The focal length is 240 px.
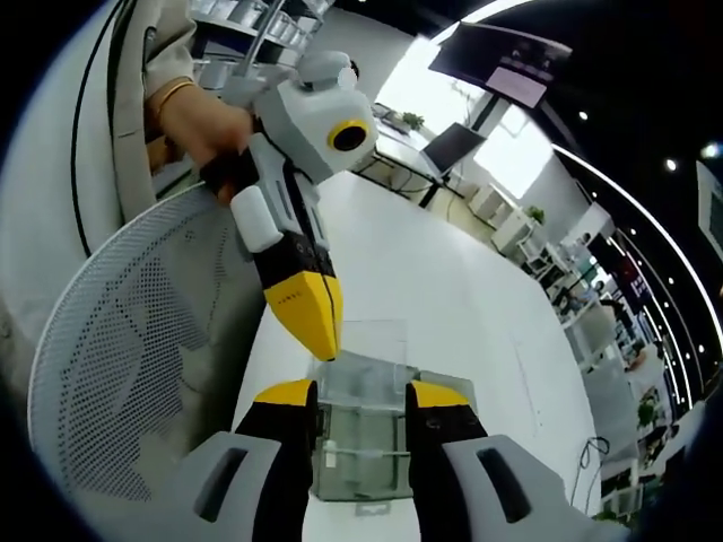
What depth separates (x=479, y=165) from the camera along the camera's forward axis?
415.7 centimetres

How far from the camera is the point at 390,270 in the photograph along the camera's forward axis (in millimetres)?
464

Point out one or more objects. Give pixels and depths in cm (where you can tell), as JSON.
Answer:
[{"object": "pane", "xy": [362, 349]}, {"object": "box", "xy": [362, 464], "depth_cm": 20.3}]

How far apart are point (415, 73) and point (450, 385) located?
499.6 cm

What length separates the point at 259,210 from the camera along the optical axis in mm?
87

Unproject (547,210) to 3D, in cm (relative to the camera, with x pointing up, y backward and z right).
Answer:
(158.0, -431.9, 444.2)

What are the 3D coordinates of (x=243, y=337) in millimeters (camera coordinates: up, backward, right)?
(-75, -263, -147)

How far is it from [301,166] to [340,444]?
0.266 metres

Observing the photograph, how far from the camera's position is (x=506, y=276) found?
2.615 ft

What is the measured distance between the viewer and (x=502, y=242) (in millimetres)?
3372

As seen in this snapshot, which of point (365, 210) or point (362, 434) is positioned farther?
point (365, 210)

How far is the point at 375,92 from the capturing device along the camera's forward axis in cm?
350.2

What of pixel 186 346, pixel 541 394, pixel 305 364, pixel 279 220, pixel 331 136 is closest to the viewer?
pixel 279 220

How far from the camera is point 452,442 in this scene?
57 mm

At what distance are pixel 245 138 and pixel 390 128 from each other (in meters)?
2.755

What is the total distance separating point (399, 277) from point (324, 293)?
37.3cm

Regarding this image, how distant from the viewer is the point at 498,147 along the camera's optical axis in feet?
12.648

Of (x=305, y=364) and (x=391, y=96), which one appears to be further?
(x=391, y=96)
